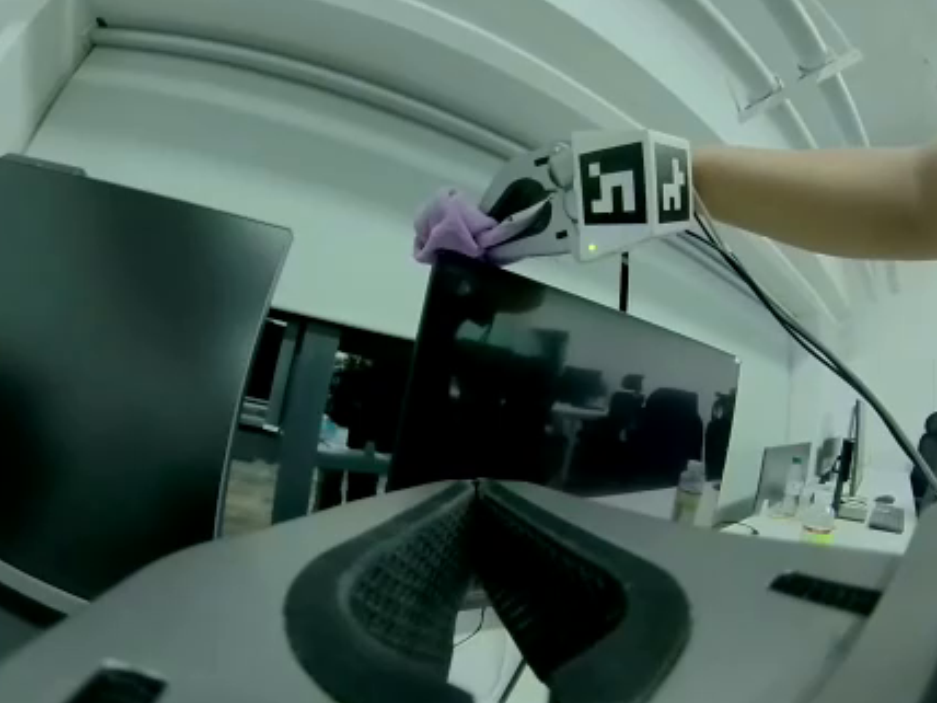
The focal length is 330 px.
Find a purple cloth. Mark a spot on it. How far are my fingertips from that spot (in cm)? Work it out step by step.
Where the fingertips would meet: pixel (500, 470), depth ≈ 11.0 cm
Purple cloth: pixel (454, 224), depth ≈ 31.5 cm
Ahead = object depth - fingertip depth = 31.5 - 11.0 = 20.5 cm
Right of the fingertips ≈ -3.0 cm
Down from the fingertips ≈ -14.5 cm
Total distance = √(ahead² + right² + down²) = √(20.5² + (-3.0)² + (-14.5)²) = 25.3 cm
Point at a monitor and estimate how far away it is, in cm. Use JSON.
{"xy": [541, 384], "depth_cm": 35.6}
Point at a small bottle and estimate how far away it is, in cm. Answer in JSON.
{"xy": [690, 482], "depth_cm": 47.3}
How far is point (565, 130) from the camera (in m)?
0.843
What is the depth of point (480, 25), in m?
0.723
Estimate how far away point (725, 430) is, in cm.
53.3
